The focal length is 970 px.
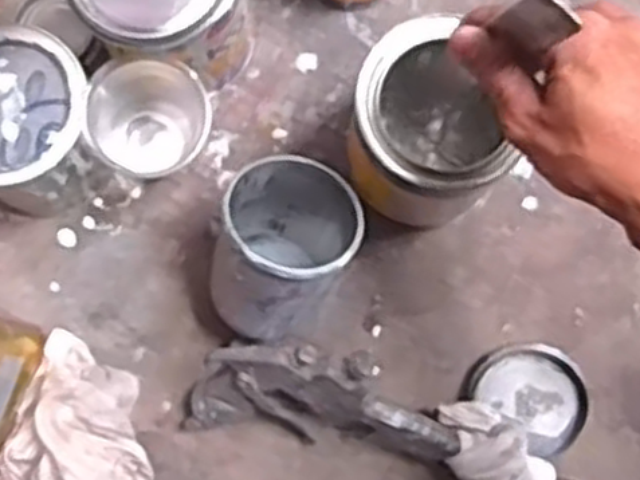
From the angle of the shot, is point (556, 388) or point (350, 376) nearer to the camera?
point (350, 376)

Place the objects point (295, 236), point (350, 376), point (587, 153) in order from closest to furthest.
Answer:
point (587, 153), point (350, 376), point (295, 236)

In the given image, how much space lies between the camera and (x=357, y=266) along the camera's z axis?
2.253ft

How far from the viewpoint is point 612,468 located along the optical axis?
2.242 ft

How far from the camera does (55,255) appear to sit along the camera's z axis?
0.688m

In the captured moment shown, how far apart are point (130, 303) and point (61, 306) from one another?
4.9cm

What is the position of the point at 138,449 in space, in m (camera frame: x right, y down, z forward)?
(-0.119, 0.138, 0.644)

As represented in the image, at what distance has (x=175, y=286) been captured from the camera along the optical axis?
686mm

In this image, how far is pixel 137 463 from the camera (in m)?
0.642

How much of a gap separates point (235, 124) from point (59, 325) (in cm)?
18.9

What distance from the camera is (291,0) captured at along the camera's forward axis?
719mm

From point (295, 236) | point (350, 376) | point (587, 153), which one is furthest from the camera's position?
point (295, 236)

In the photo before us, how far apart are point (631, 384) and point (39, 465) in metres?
0.402

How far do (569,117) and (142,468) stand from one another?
37.8 centimetres

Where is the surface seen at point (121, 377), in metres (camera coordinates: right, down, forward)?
(-0.135, 0.094, 0.665)

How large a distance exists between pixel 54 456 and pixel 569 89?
39.7cm

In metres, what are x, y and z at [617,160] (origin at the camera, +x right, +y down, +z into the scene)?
(0.124, -0.033, 0.406)

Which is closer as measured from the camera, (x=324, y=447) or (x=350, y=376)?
(x=350, y=376)

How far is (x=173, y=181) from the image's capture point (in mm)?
690

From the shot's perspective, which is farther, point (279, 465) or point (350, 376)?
point (279, 465)

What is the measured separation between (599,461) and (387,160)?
277mm

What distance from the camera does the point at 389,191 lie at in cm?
67.3

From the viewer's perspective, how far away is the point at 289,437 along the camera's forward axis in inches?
26.73
